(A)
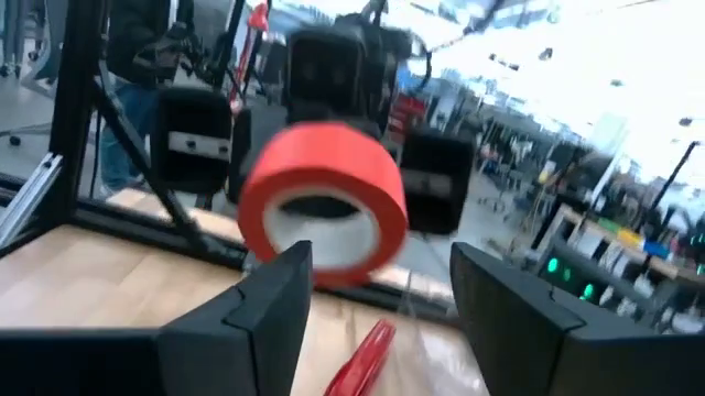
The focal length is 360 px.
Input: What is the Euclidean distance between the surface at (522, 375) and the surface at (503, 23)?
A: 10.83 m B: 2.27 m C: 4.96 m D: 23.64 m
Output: C
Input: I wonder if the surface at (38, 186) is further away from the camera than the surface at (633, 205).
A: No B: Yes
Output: A
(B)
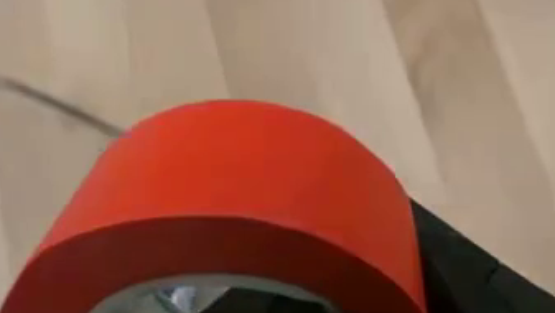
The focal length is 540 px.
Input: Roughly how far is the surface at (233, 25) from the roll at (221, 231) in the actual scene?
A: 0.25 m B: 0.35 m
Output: A
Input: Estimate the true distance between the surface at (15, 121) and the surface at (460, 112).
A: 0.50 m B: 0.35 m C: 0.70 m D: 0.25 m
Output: D
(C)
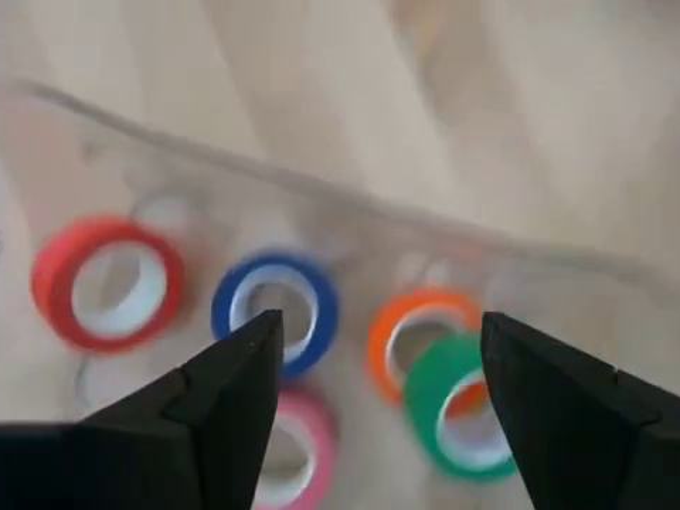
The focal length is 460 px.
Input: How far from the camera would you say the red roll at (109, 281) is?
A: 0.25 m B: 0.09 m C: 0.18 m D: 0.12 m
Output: A
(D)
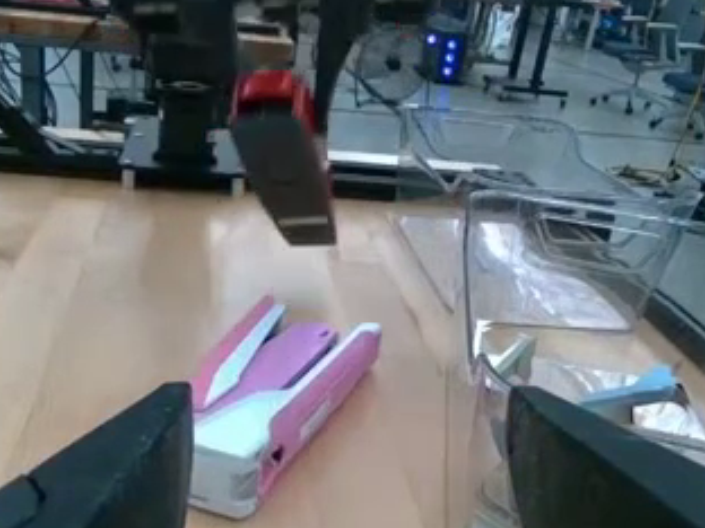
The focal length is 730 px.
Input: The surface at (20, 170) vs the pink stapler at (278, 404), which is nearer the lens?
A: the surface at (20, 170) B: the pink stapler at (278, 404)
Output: B
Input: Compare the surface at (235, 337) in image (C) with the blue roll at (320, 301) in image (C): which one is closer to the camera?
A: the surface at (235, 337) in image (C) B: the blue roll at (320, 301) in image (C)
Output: A
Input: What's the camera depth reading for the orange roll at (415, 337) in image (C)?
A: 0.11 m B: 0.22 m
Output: B
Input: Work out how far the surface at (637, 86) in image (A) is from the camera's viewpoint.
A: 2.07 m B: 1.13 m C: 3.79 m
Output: C
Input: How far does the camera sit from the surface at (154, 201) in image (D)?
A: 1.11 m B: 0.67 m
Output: B
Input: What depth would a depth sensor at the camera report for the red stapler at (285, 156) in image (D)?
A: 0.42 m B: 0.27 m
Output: A
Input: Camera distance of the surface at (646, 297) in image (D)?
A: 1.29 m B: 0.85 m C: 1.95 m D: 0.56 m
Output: D
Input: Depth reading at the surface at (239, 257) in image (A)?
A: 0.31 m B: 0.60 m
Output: B
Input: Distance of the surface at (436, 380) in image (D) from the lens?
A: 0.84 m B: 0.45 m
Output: B
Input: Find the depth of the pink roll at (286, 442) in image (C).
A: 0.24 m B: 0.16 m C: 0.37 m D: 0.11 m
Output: A
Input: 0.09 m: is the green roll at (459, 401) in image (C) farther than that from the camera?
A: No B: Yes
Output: B
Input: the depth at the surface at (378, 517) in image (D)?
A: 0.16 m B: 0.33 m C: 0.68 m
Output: B
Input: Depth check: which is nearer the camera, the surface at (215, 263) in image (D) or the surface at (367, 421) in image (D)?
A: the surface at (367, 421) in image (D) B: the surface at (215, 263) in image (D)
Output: A
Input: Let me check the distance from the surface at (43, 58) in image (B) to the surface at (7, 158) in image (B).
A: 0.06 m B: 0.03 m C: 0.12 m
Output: A
